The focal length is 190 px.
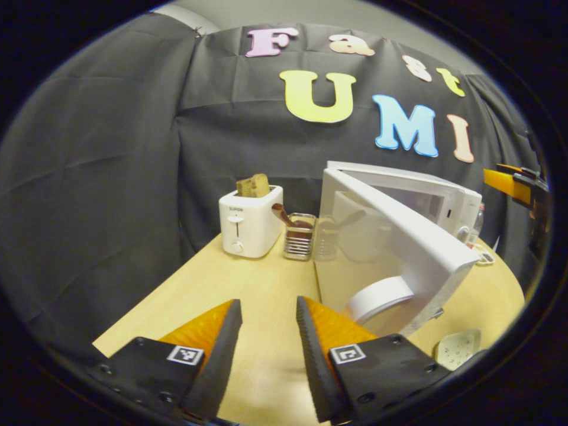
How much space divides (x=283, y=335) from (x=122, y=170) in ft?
2.390

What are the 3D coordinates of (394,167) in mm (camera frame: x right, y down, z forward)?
(543, -250, 788)

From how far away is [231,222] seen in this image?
1.492 feet

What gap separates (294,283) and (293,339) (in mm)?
168

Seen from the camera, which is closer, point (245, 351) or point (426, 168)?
point (245, 351)

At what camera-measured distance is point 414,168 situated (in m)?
0.780

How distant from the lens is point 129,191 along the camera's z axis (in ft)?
1.686

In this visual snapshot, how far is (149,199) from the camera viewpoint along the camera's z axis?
61.6cm

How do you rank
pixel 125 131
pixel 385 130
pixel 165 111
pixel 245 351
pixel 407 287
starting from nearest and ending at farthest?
1. pixel 407 287
2. pixel 245 351
3. pixel 125 131
4. pixel 165 111
5. pixel 385 130

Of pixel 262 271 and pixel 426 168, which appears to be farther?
pixel 426 168

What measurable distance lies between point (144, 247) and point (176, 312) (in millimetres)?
482

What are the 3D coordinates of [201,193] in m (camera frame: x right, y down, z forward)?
(-0.401, -0.112, 0.855)

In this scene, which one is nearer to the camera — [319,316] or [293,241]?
[319,316]

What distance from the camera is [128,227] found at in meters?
0.511

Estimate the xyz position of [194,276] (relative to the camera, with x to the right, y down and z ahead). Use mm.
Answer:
(-205, 169, 381)

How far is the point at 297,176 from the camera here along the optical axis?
2.704 feet

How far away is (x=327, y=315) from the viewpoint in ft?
0.340

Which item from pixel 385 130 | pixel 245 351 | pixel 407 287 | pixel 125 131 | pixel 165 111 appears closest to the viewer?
pixel 407 287

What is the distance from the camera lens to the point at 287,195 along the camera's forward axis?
855 mm

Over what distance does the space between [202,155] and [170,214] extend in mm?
346

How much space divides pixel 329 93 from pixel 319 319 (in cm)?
94.6

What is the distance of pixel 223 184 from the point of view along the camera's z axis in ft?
2.763

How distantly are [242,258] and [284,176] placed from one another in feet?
1.580
